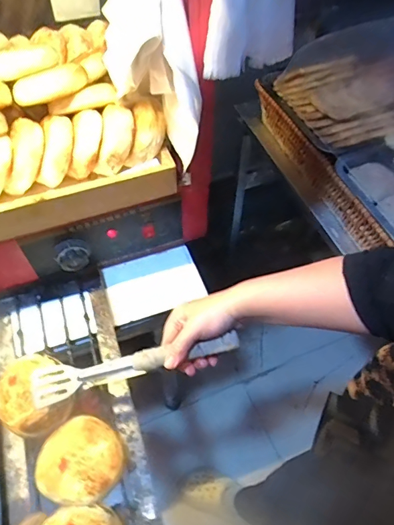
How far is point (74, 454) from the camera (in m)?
0.480
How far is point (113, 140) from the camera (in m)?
0.546
